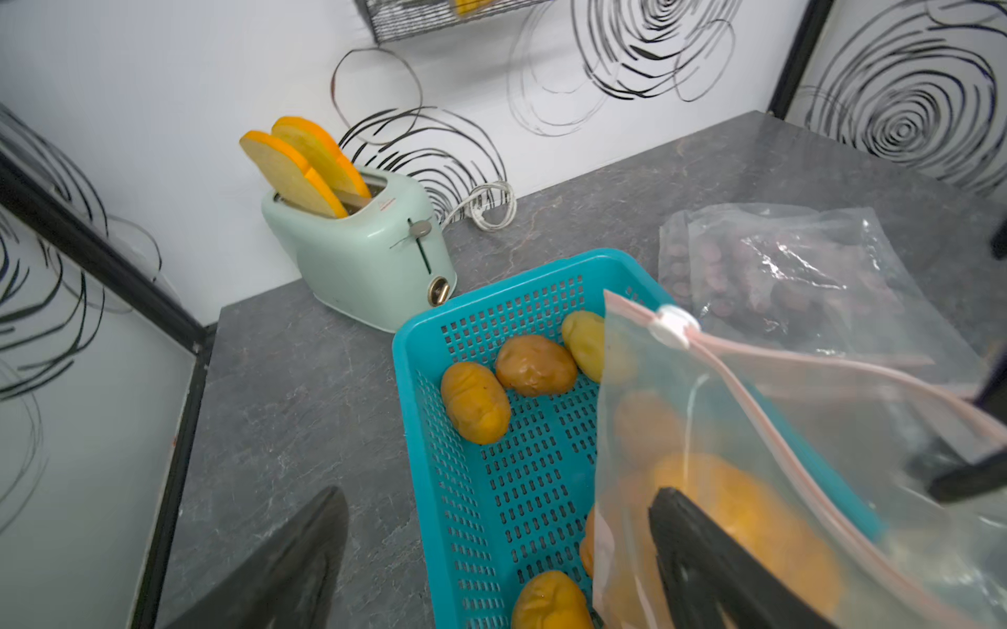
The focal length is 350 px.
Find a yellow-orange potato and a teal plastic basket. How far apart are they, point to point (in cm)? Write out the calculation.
Yellow-orange potato: pixel (536, 368), depth ≈ 36.1 cm
Teal plastic basket: pixel (505, 499), depth ≈ 34.4 cm
Offset in the image plane ≈ 12.2 cm
Depth offset = 36.1 - 34.4 = 1.7 cm
Distance = √(offset in the image plane² + depth offset²) = √(12.2² + 1.7²) = 12.3 cm
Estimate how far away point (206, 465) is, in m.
0.41
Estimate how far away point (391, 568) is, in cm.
32.0
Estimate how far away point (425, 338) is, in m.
0.37
